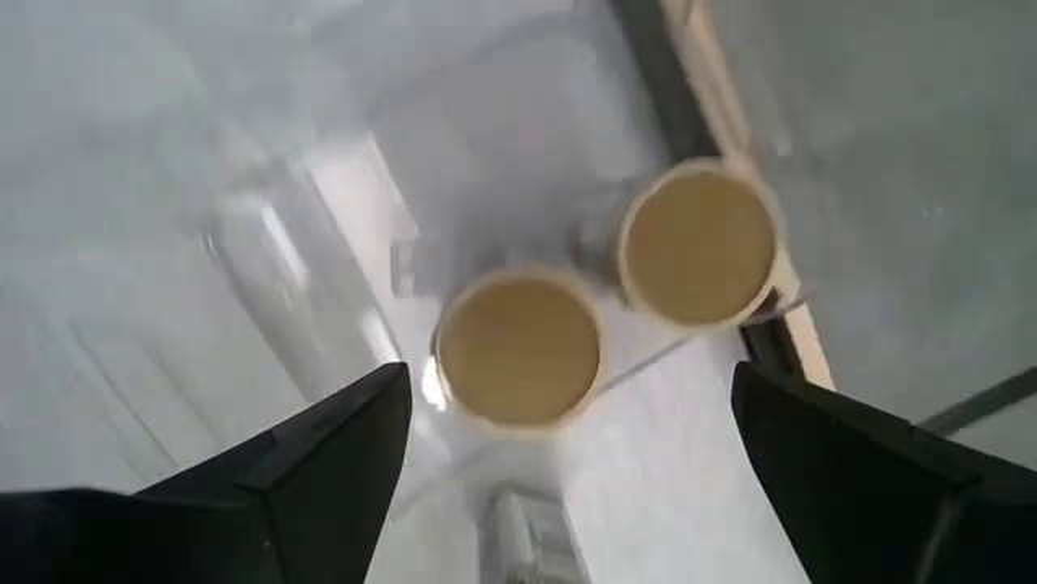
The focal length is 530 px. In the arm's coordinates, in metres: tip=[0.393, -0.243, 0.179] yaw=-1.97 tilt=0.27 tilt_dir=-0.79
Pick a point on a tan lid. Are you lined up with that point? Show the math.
Tan lid: pixel (520, 334)
Going straight down, the gripper lands at: (537, 328)
Error right in the image ≈ -0.006 m
Error up in the image ≈ -0.002 m
Image right, in the arm's axes = (cos(yaw), sin(yaw)) = (cos(-1.97), sin(-1.97)) = (-0.389, -0.921)
Image up, in the arm's axes = (-sin(yaw), cos(yaw)) = (0.921, -0.389)
Move = error right · image right + error up · image up = -0.006 · (-0.389, -0.921) + (-0.002) · (0.921, -0.389) = (0.000, 0.006) m
New position = tip + move = (0.393, -0.243) + (0.000, 0.006) = (0.393, -0.237) m
Distance to move = √(0.000² + 0.006²) = 0.006 m
Lined up (within 0.02 m)? 0.006 < 0.02, so yes
